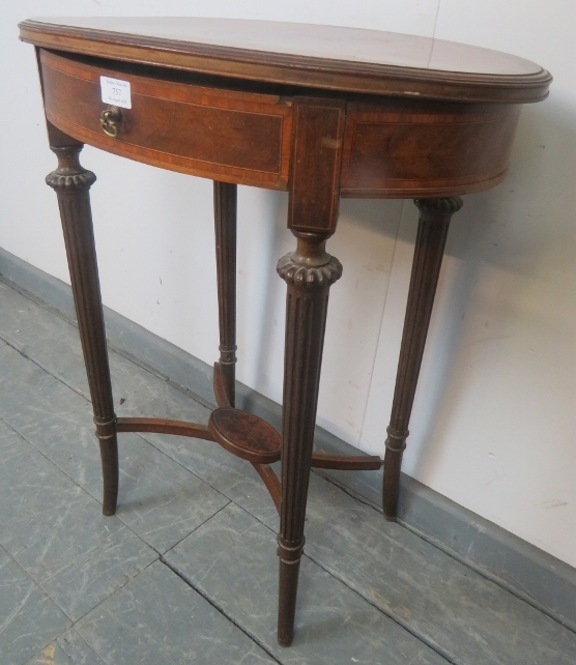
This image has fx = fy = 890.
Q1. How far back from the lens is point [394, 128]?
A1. 97.7 cm

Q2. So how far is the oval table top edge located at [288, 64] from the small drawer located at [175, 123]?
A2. 16.5 cm

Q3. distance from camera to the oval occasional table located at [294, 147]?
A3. 97.9 cm

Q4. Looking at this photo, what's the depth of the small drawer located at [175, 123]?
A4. 101.9 cm

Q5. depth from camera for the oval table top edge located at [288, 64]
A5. 92.3 cm

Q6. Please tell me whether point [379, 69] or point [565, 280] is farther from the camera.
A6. Point [565, 280]

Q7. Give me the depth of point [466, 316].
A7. 146.1 cm

